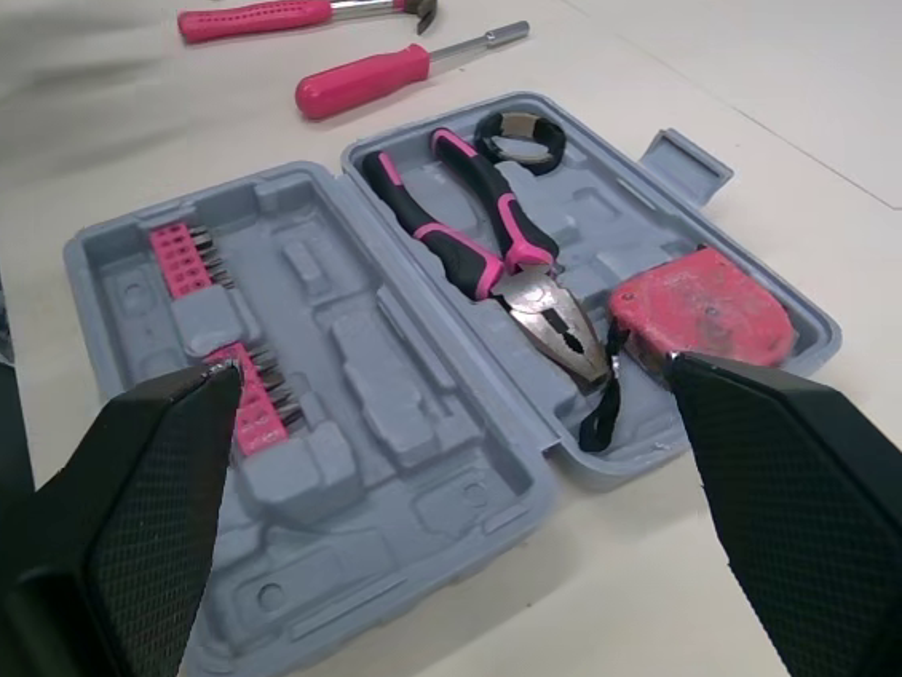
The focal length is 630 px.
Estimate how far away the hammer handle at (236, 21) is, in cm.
43.8
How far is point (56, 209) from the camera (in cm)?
32.1
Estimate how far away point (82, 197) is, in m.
0.327
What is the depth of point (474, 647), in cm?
18.8
